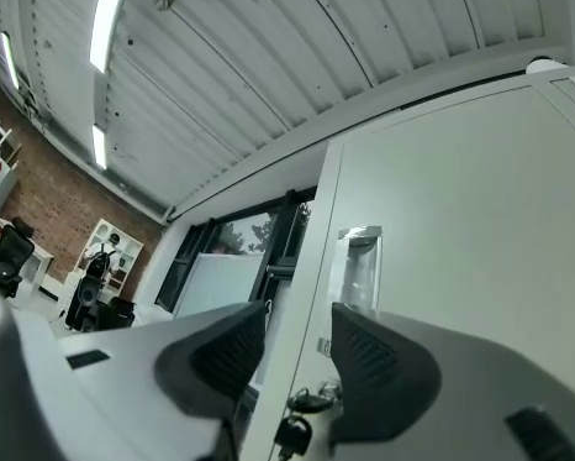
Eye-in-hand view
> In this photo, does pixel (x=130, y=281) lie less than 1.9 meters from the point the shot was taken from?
No
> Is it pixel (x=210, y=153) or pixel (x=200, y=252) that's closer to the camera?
Pixel (x=210, y=153)
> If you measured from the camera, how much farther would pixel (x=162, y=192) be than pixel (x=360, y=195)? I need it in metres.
3.2 meters
